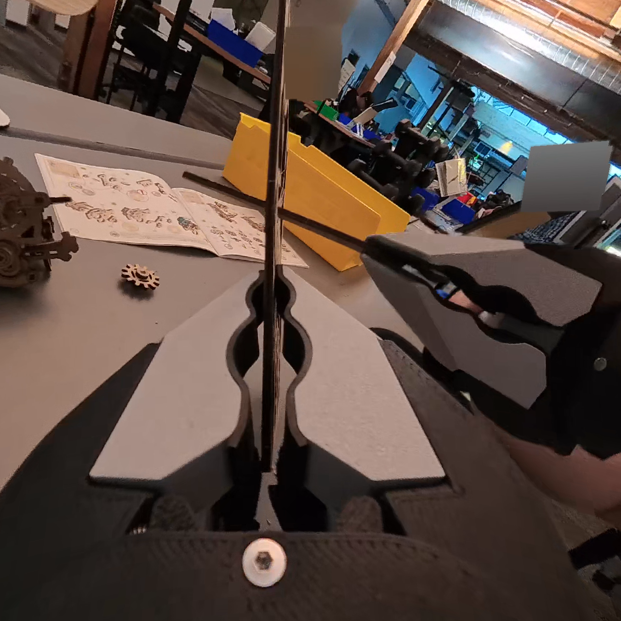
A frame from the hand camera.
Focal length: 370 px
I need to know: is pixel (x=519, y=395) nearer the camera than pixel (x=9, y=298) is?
yes
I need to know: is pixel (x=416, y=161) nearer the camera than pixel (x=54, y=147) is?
no
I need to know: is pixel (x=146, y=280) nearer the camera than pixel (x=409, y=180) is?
yes
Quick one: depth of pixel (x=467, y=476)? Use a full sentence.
Measured from the camera, pixel (x=467, y=476) is 0.068m away.
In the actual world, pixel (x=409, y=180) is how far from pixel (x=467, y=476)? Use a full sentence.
Pixel (x=409, y=180) and pixel (x=467, y=476) are 1.233m apart.
